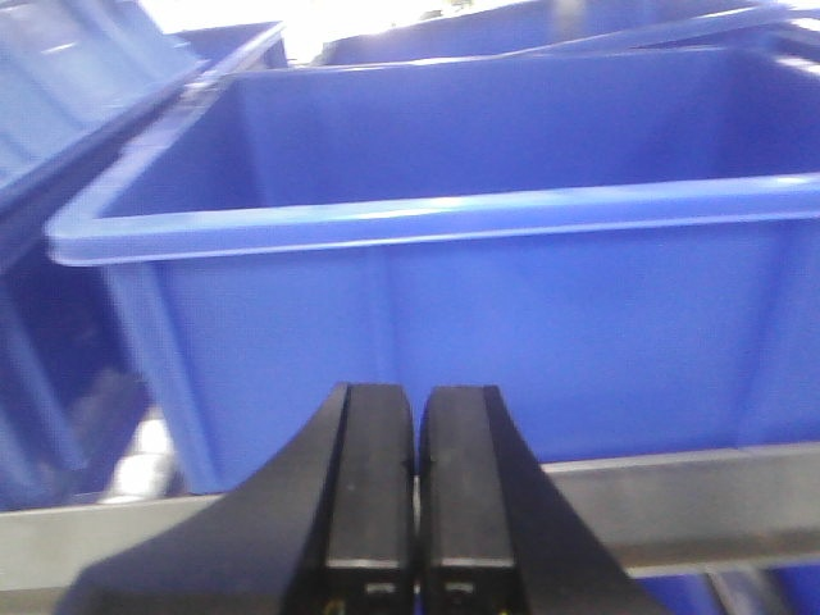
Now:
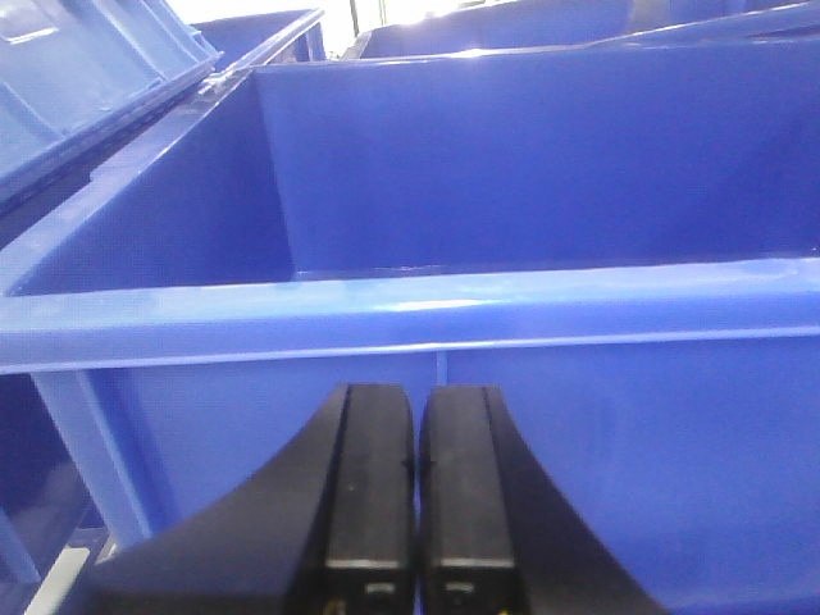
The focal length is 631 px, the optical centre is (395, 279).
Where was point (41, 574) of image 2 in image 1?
[86, 460]
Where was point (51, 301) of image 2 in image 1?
[127, 220]
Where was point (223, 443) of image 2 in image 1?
[241, 325]
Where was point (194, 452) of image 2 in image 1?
[220, 333]
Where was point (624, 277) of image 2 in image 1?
[504, 198]
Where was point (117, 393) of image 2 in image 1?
[170, 285]
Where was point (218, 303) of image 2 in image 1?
[242, 217]
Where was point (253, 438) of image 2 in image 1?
[262, 320]
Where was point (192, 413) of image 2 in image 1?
[221, 300]
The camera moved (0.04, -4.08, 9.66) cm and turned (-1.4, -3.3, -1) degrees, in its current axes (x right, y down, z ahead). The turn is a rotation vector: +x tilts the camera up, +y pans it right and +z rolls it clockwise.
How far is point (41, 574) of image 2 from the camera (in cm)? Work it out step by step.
In image 1: (86, 460)
Lens distortion: small
With the camera's turn undone = (86, 460) rotated by (1.4, 3.3, 1) degrees = (129, 434)
Parallax in y = 434 - 574 = -140 px
Pixels from centre = 434 - 279 = 155 px
Depth = (focal length × move down - pixels from centre × move ahead) / parallax = (631 × (-4.08) - 155 × 9.66) / (-140) = (-2574.48 - 1497.3) / (-140) = -4071.78 / (-140) = 29.1 cm
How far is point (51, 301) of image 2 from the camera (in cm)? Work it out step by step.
In image 1: (127, 220)
Lens distortion: small
With the camera's turn undone = (127, 220) rotated by (1.4, 3.3, 1) degrees = (169, 202)
Parallax in x = 169 - 51 = 118 px
Pixels from centre = 169 - 395 = -226 px
Depth = (focal length × move right - pixels from centre × move ahead) / parallax = (631 × 0.04 - (-226) × 9.66) / 118 = (25.24 - (-2183.16)) / 118 = 2208.4 / 118 = 18.7 cm
